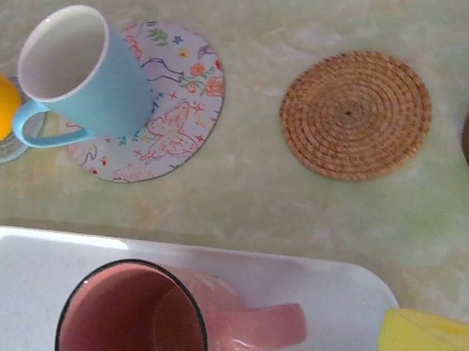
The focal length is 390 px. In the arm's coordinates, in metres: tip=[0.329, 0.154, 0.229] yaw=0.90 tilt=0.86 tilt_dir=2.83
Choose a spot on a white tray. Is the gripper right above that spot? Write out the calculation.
White tray: pixel (325, 329)
Spot straight below the gripper: (269, 325)
Gap right in the picture ≈ 0.017 m
Gap up in the picture ≈ -0.004 m
Picture right, in the arm's axes = (cos(yaw), sin(yaw)) = (cos(0.90), sin(0.90)) = (0.622, 0.783)
Picture up, in the arm's axes = (-sin(yaw), cos(yaw)) = (-0.783, 0.622)
Move = gap right * picture right + gap up * picture up = 0.017 * (0.622, 0.783) + (-0.004) * (-0.783, 0.622) = (0.014, 0.011) m
Goal = tip + move = (0.329, 0.154) + (0.014, 0.011) = (0.343, 0.165) m
Distance to move = sqrt(0.014^2 + 0.011^2) = 0.018 m
Lined up (within 0.02 m)? 0.018 < 0.02, so yes
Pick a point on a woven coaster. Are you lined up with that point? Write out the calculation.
Woven coaster: pixel (355, 115)
Spot straight below the gripper: (269, 325)
Gap right in the picture ≈ 0.062 m
Gap up in the picture ≈ 0.149 m
Picture right, in the arm's axes = (cos(yaw), sin(yaw)) = (cos(0.90), sin(0.90)) = (0.622, 0.783)
Picture up, in the arm's axes = (-sin(yaw), cos(yaw)) = (-0.783, 0.622)
Move = gap right * picture right + gap up * picture up = 0.062 * (0.622, 0.783) + 0.149 * (-0.783, 0.622) = (-0.078, 0.141) m
Goal = tip + move = (0.329, 0.154) + (-0.078, 0.141) = (0.251, 0.295) m
Distance to move = sqrt((-0.078)^2 + 0.141^2) = 0.161 m
Lined up (within 0.02 m)? 0.161 >= 0.02, so no
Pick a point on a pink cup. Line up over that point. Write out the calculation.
Pink cup: pixel (143, 349)
Spot straight below the gripper: (269, 325)
Gap right in the picture ≈ -0.110 m
Gap up in the picture ≈ -0.016 m
Picture right, in the arm's axes = (cos(yaw), sin(yaw)) = (cos(0.90), sin(0.90)) = (0.622, 0.783)
Picture up, in the arm's axes = (-sin(yaw), cos(yaw)) = (-0.783, 0.622)
Move = gap right * picture right + gap up * picture up = -0.110 * (0.622, 0.783) + (-0.016) * (-0.783, 0.622) = (-0.056, -0.096) m
Goal = tip + move = (0.329, 0.154) + (-0.056, -0.096) = (0.273, 0.058) m
Distance to move = sqrt((-0.056)^2 + (-0.096)^2) = 0.111 m
Lined up before moving (within 0.02 m)? 0.111 >= 0.02, so no
